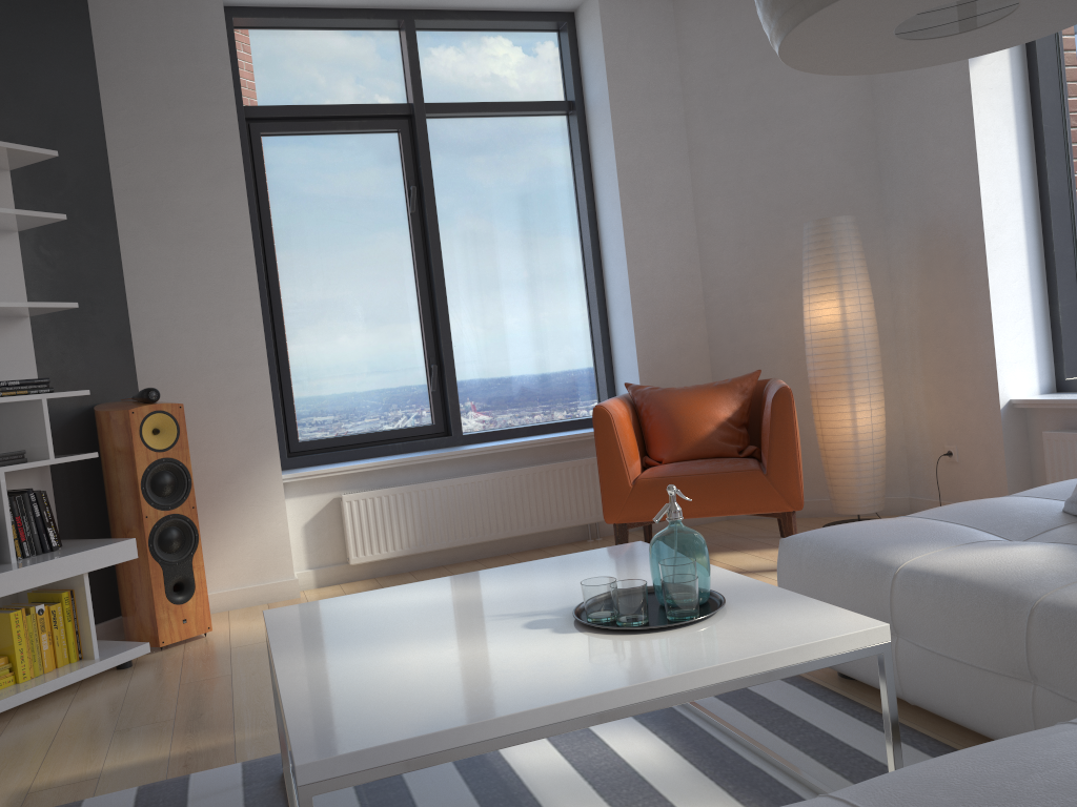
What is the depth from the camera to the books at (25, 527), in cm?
353.0
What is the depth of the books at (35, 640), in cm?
346.1
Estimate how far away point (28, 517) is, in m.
3.53
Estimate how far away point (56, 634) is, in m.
3.52
